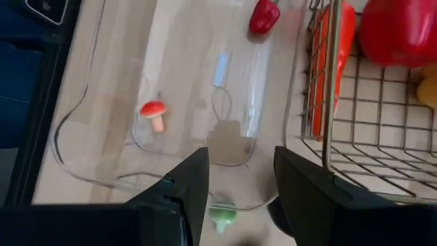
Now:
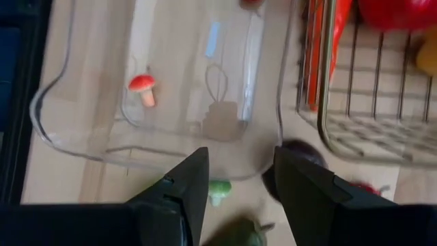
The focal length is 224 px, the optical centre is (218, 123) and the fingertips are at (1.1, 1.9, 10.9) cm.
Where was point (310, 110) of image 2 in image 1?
[315, 140]
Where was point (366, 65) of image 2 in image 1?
[368, 99]
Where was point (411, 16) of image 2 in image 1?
[410, 55]
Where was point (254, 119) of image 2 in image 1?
[259, 145]
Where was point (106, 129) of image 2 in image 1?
[115, 154]
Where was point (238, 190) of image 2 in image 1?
[243, 218]
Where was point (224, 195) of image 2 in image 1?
[229, 222]
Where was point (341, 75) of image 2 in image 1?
[345, 106]
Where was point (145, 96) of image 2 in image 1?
[156, 121]
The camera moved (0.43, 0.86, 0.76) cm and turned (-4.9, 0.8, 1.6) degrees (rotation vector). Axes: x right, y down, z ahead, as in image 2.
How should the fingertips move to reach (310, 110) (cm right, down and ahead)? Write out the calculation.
In image 1: (315, 140)
Lens distortion: small
With the camera's turn undone = (315, 140) rotated by (4.9, -0.8, -1.6) degrees = (311, 118)
Parallax in y = 118 - 110 = 8 px, too small to triangulate
Estimated depth ~ 24.7 cm
Right of the camera = (x - centre x) * depth / focal length = (310 - 218) * 24.7 / 224 = 10.1 cm
Down from the camera = (y - centre y) * depth / focal length = (110 - 123) * 24.7 / 224 = -1.4 cm
From the fingertips = (right, down, depth) - fingertips = (10.1, -1.4, 24.7) - (1.1, 1.9, 10.9) = (9.0, -3.3, 13.8) cm
If I closed now, would that point be between the fingertips? no
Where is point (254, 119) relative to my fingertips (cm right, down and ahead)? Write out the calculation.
In image 1: (259, 145)
Lens distortion: small
With the camera's turn undone = (259, 145) rotated by (4.9, -0.8, -1.6) degrees = (256, 125)
Parallax in y = 125 - 119 = 6 px, too small to triangulate
Estimated depth ~ 24.9 cm
Right of the camera = (x - centre x) * depth / focal length = (254 - 218) * 24.9 / 224 = 4.0 cm
Down from the camera = (y - centre y) * depth / focal length = (119 - 123) * 24.9 / 224 = -0.4 cm
From the fingertips = (right, down, depth) - fingertips = (4.0, -0.4, 24.9) - (1.1, 1.9, 10.9) = (2.9, -2.3, 14.0) cm
If I closed now, would that point be between the fingertips? no
